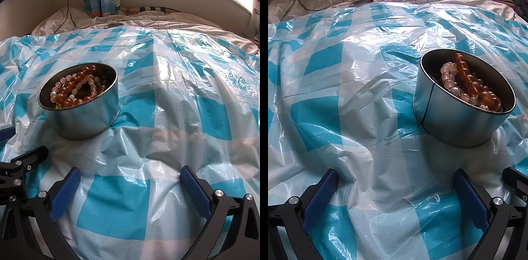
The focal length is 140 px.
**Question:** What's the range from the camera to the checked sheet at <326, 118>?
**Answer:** 120 mm

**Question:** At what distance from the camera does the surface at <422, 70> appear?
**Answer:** 101 mm

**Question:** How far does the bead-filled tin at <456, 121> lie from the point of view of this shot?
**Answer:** 100 mm

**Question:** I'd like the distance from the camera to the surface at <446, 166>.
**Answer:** 110 mm

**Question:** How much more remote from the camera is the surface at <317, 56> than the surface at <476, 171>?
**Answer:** 62 mm

